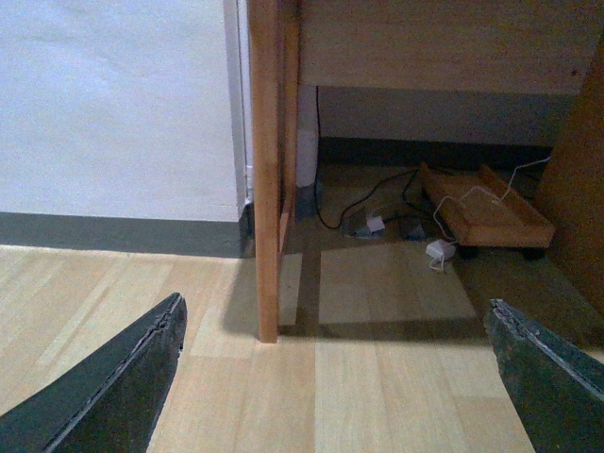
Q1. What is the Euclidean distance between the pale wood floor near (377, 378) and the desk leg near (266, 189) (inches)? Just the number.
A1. 15.6

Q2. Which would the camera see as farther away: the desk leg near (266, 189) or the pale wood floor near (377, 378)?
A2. pale wood floor

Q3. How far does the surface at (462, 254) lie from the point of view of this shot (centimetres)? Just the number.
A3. 101.7

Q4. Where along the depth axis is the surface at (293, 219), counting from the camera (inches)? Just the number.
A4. 43.9

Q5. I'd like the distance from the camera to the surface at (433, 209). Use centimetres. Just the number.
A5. 122.1

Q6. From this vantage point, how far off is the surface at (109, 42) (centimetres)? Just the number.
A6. 73.8

